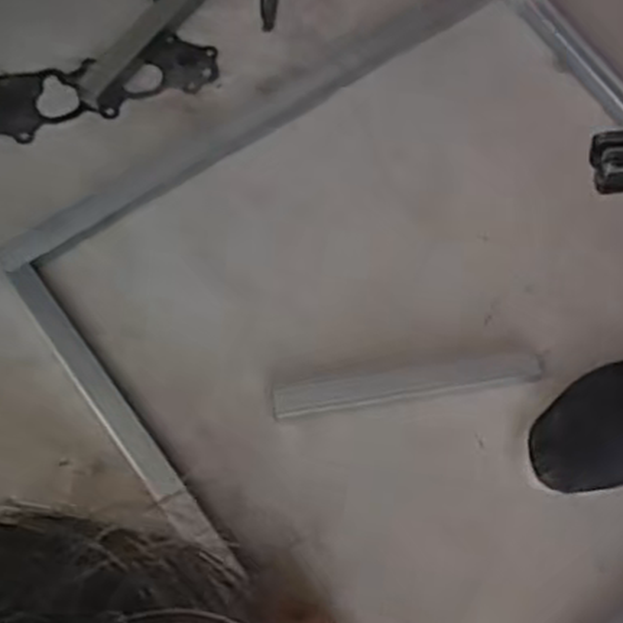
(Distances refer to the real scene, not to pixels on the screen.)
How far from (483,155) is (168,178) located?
313 millimetres

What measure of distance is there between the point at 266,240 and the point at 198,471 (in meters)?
0.236

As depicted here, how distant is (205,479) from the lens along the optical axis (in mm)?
763

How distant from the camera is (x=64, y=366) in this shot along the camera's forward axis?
2.555 ft

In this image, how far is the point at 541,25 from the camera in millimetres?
938

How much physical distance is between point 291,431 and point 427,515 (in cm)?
13.8

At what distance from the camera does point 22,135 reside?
0.877m

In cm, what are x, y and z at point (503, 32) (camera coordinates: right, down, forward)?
(19.9, -28.8, 93.4)

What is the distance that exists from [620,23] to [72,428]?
698 millimetres

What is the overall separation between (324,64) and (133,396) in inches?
15.20

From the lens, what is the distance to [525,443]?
0.800m

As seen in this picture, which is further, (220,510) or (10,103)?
(10,103)

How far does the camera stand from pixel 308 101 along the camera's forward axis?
0.895 m

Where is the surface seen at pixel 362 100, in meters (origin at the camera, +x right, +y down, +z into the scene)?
(0.050, -0.208, 0.896)

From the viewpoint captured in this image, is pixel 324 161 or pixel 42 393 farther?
pixel 324 161

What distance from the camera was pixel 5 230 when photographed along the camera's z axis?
84.1 centimetres

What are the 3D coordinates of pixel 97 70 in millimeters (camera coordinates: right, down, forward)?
(-209, -237, 900)

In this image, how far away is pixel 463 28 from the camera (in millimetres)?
931

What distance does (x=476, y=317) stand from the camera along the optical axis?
33.16 inches

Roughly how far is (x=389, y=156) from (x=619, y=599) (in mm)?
458

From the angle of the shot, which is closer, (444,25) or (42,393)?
(42,393)
